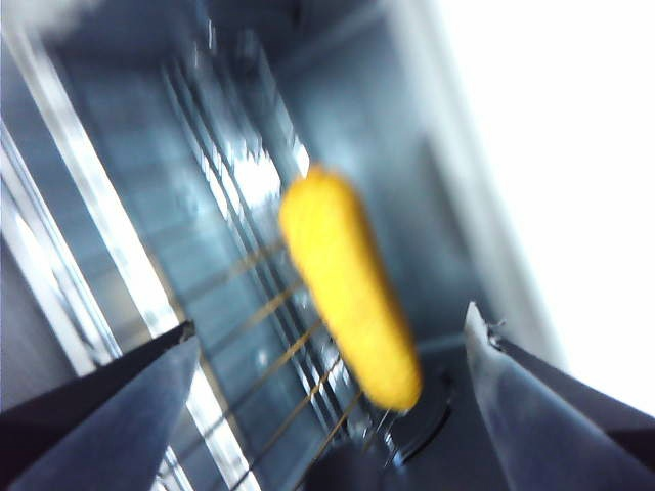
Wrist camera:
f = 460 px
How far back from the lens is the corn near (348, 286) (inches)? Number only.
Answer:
8.4
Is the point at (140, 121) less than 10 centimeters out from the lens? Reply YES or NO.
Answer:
NO
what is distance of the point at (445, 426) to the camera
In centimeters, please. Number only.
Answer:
8.2
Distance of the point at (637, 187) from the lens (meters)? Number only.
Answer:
0.142
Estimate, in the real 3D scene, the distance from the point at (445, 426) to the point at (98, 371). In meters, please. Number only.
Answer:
0.059
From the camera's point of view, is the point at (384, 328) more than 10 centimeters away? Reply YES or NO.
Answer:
YES
